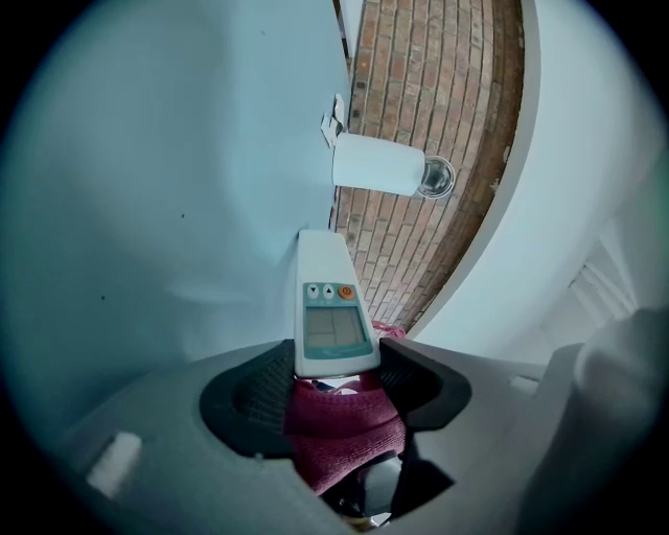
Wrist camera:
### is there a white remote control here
Yes.

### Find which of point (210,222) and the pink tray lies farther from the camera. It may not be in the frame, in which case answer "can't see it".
can't see it

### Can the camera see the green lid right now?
No.

